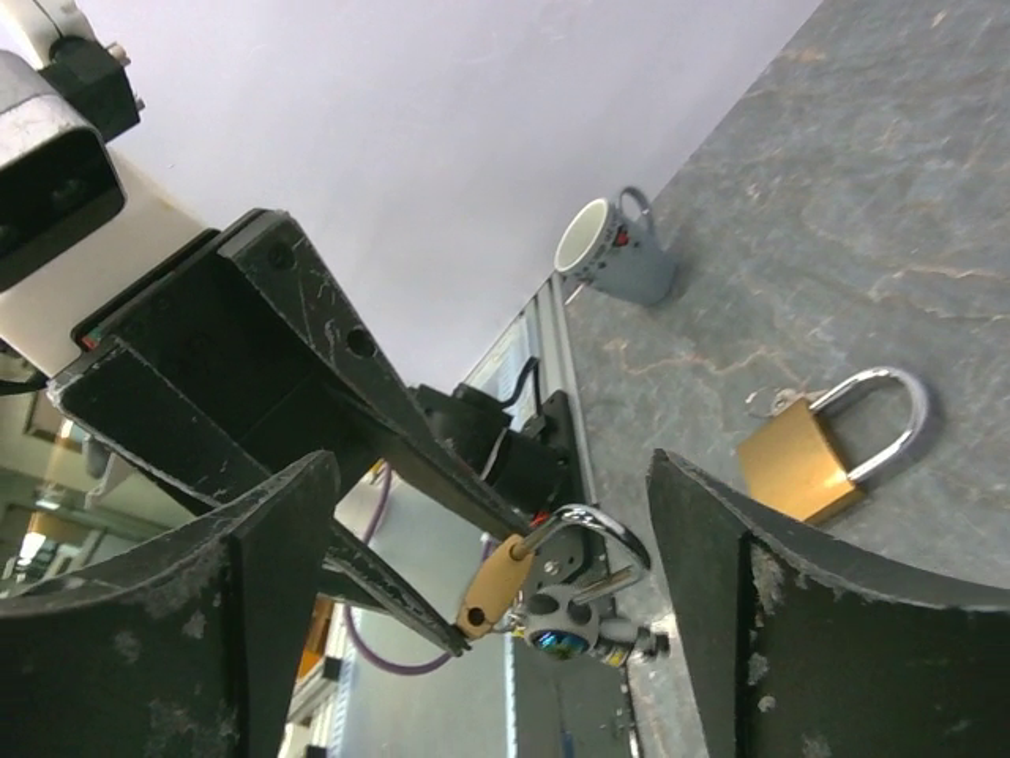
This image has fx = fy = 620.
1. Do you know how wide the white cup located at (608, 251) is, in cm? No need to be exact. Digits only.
9
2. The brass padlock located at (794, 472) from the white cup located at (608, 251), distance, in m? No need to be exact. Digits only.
0.24
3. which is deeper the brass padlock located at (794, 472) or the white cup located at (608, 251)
white cup
